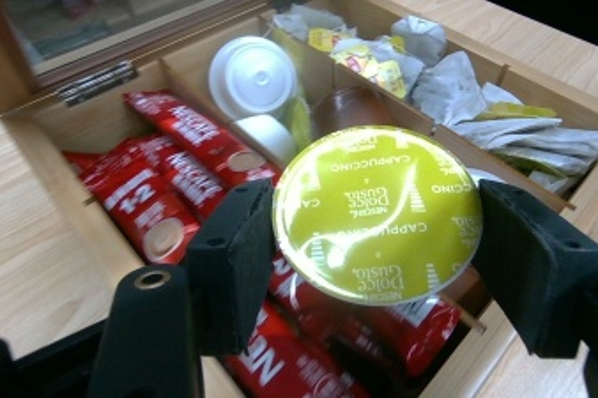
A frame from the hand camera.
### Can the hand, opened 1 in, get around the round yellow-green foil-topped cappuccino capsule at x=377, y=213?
no

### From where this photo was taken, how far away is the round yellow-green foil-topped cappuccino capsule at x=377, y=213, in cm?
8.7

